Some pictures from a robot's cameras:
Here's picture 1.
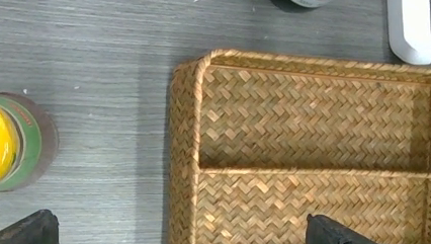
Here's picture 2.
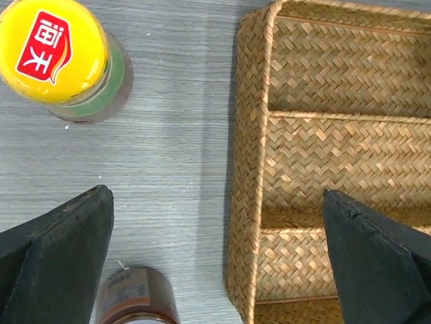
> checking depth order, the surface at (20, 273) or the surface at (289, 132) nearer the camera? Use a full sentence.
The nearer to the camera, of the surface at (20, 273) and the surface at (289, 132), is the surface at (20, 273).
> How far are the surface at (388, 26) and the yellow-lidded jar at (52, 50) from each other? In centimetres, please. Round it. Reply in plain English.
Straight-line distance, the surface at (388, 26) to the yellow-lidded jar at (52, 50): 31 cm.
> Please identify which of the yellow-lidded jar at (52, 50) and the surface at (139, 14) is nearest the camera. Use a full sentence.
In the comparison between the yellow-lidded jar at (52, 50) and the surface at (139, 14), the closer to the camera is the yellow-lidded jar at (52, 50).
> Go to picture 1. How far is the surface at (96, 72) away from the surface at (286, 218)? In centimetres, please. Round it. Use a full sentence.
Taking depth into account, the surface at (96, 72) and the surface at (286, 218) are 20 cm apart.
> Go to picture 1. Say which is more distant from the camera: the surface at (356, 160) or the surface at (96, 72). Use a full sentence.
For the surface at (356, 160) versus the surface at (96, 72), the deeper object is the surface at (356, 160).
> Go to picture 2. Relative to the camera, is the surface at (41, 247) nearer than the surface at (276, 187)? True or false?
True.
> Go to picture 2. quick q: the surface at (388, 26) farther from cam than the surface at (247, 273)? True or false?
True.
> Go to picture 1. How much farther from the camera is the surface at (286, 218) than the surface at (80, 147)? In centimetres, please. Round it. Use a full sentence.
The depth of the surface at (286, 218) exceeds that of the surface at (80, 147) by 5 cm.
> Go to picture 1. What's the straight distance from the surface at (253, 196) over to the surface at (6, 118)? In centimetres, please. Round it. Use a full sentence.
The straight-line distance between the surface at (253, 196) and the surface at (6, 118) is 26 cm.
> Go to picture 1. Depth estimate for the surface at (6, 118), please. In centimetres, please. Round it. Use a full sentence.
In camera coordinates, the surface at (6, 118) has a depth of 14 cm.
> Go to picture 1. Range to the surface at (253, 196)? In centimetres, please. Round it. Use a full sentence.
The distance from the camera to the surface at (253, 196) is 37 cm.
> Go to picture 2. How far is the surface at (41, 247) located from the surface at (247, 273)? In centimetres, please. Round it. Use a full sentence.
The surface at (41, 247) and the surface at (247, 273) are 21 cm apart.
